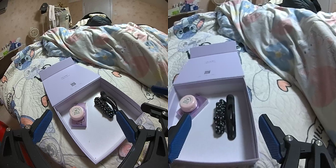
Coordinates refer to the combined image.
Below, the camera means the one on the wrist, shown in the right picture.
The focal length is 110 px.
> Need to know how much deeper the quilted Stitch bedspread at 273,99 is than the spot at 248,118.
about 2.4 in
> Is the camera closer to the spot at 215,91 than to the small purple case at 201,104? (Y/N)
N
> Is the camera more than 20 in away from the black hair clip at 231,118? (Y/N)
N
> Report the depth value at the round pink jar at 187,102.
about 10.1 in
